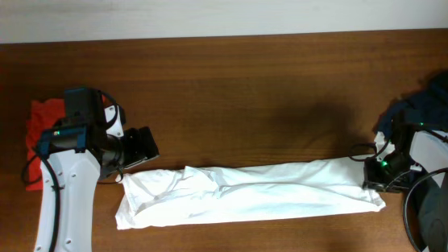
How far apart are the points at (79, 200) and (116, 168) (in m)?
0.234
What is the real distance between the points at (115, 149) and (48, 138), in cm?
13.2
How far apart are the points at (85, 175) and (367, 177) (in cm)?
58.3
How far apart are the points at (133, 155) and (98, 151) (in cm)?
14.4
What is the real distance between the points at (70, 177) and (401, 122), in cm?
63.6
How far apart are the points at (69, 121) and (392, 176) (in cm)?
64.0
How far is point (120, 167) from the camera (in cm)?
69.8
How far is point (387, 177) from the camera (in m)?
0.812
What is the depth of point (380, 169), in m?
0.823
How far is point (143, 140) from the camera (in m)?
0.720
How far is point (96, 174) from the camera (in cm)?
52.9
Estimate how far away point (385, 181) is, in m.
0.826
